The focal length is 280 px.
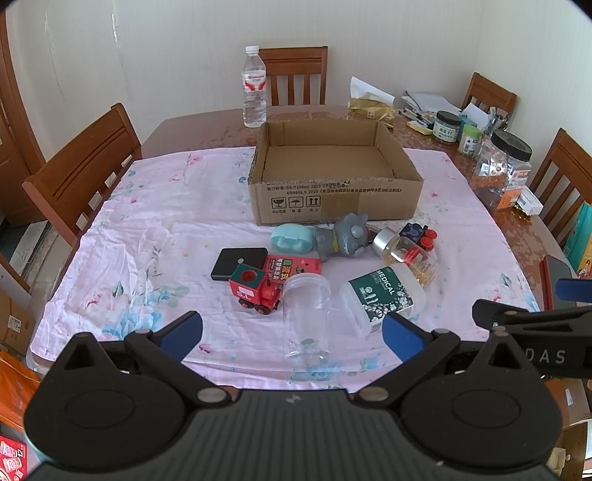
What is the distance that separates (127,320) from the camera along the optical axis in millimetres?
300

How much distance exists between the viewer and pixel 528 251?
0.366 meters

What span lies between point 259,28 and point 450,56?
3.540ft

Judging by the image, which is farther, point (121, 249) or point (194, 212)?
point (194, 212)

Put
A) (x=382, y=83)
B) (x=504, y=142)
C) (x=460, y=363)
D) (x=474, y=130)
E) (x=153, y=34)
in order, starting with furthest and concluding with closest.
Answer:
(x=382, y=83), (x=153, y=34), (x=474, y=130), (x=504, y=142), (x=460, y=363)

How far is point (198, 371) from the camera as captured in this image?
260 mm

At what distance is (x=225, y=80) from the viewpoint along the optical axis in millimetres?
1229

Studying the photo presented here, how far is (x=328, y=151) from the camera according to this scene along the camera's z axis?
1.790 ft

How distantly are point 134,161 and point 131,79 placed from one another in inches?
40.98

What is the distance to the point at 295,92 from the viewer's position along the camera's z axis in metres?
1.268

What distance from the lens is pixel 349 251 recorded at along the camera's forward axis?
341mm

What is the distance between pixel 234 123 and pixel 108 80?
1.147 metres

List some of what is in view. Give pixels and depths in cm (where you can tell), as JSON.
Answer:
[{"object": "capsule bottle", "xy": [407, 256], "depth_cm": 31.5}, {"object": "black box", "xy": [236, 259]}, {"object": "teal case", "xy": [292, 238], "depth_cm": 36.4}, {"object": "green MEDICAL bottle", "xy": [383, 297], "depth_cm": 27.7}, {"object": "clear empty jar", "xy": [305, 315]}, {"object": "red toy train", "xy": [255, 290], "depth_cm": 28.2}]

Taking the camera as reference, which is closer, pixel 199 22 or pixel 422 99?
pixel 199 22

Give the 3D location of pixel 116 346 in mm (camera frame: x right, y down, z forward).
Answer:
(-66, 36, 83)

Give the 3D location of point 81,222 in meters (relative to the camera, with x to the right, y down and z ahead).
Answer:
(-0.482, -0.061, 0.492)

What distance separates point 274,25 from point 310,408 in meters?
1.497

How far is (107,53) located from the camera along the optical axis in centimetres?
96.2
